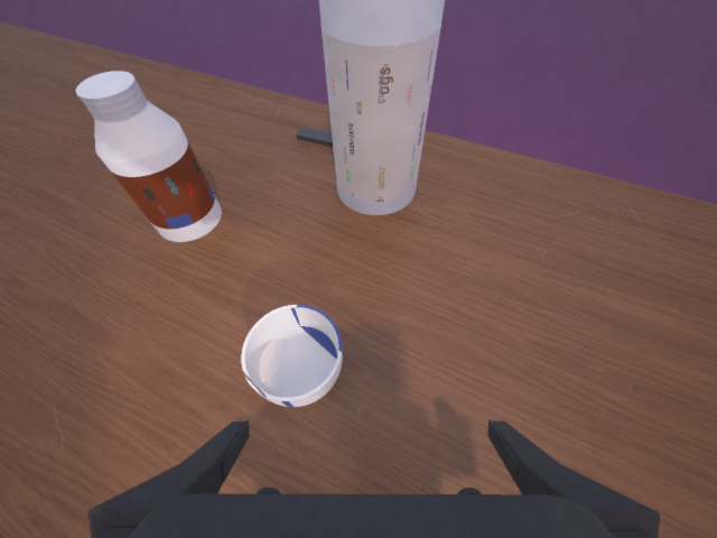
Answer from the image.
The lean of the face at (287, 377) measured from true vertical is 90°.
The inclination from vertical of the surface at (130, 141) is 31°.
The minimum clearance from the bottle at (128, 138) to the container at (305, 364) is 108 mm.
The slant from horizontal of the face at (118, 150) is 59°.
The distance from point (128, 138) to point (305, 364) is 166 mm.
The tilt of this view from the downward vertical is 35°.
